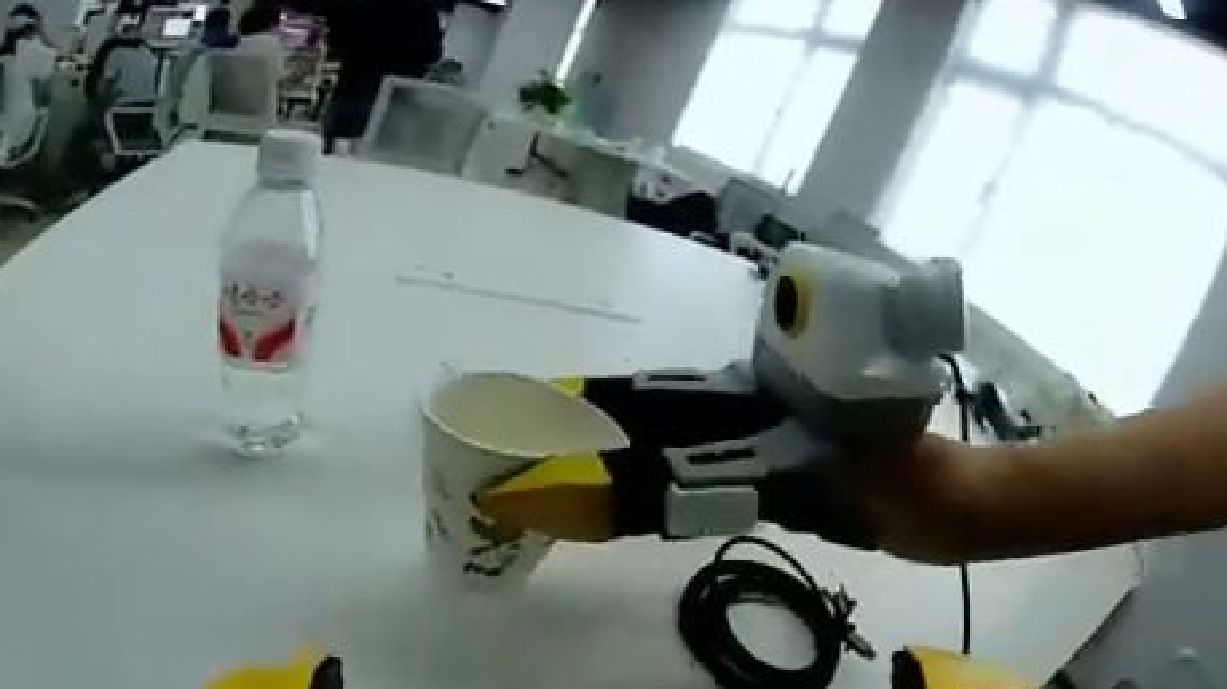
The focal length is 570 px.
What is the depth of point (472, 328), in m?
0.514
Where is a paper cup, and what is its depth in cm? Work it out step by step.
Position in the image: (494, 424)
Edges: (430, 553), (551, 386)
Span in pixels = sqrt((551 - 430)^2 + (553 - 386)^2) = 206 px
Physical span ≈ 8.9 cm
Depth = focal length * physical span / span in pixels = 570 * 8.9 / 206 = 24.6 cm
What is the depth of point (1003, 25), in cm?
178.6
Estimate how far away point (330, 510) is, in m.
0.277
